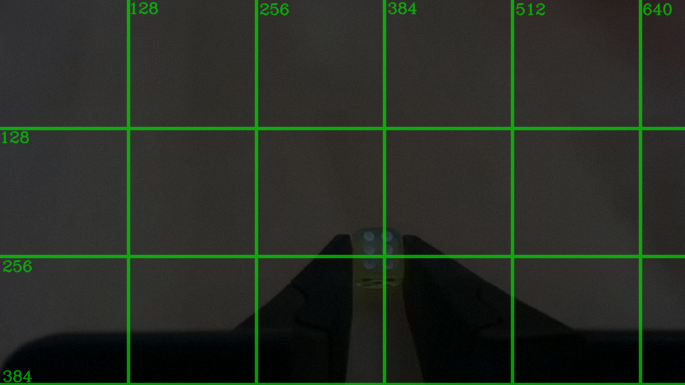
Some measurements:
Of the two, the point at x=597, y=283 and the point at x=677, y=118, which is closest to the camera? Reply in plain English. The point at x=597, y=283 is nearer the lens.
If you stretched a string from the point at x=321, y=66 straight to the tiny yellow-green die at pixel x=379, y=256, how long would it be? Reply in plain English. It's about 0.093 metres.
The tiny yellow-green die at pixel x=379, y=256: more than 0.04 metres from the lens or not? Yep.
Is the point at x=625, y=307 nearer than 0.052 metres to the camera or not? Nope.
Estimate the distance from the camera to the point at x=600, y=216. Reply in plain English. 0.123 metres or so.
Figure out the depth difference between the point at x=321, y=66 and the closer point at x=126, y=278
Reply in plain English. 0.049 metres more distance.
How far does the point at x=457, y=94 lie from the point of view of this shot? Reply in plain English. The point at x=457, y=94 sits about 0.152 metres away.
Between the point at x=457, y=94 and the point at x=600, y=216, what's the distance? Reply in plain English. The distance is about 0.068 metres.
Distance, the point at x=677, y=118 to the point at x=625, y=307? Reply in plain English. The distance is about 0.088 metres.
